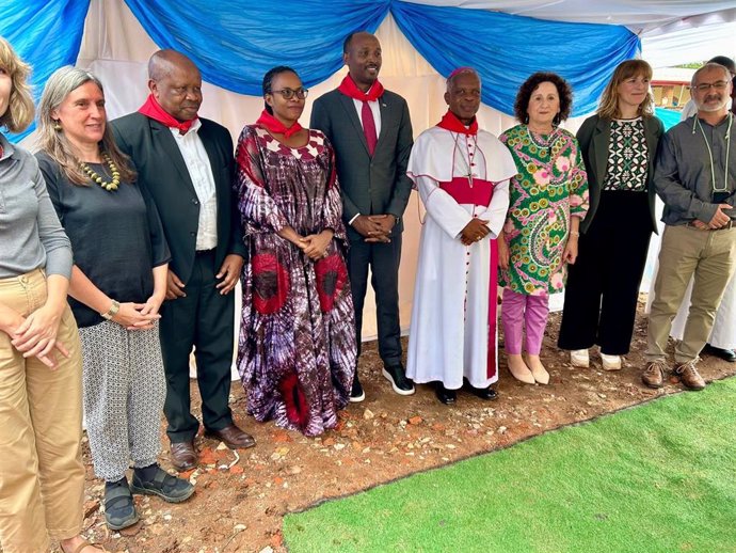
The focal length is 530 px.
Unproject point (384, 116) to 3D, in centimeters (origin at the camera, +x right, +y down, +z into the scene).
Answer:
(9, -91, 299)

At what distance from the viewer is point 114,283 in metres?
2.03

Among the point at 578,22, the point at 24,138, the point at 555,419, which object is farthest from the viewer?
the point at 578,22

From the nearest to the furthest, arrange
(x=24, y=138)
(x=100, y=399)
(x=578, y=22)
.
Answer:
(x=100, y=399) → (x=24, y=138) → (x=578, y=22)

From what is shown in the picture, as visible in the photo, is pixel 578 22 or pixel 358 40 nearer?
pixel 358 40

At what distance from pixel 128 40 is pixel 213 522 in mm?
2590

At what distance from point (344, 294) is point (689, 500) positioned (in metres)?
1.94

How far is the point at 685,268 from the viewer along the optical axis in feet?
11.3

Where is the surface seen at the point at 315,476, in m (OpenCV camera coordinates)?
(-0.26, 0.98, 2.59)

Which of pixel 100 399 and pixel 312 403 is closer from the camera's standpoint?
pixel 100 399

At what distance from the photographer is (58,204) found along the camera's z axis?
188 cm

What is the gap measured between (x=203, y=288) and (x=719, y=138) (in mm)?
3161

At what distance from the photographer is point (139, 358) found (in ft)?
7.19

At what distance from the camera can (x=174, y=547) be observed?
7.05 feet

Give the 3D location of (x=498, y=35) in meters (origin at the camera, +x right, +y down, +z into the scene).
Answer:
(1.00, -1.85, 4.05)

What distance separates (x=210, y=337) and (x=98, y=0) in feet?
6.23

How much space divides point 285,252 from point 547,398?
1.96 meters

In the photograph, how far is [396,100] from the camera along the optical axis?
3.06 meters

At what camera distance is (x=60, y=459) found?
1805 mm

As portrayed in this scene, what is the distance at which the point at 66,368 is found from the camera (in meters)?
1.78

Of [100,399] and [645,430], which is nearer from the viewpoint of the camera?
[100,399]

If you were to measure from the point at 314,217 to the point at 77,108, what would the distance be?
115cm

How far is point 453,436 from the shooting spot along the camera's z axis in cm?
295
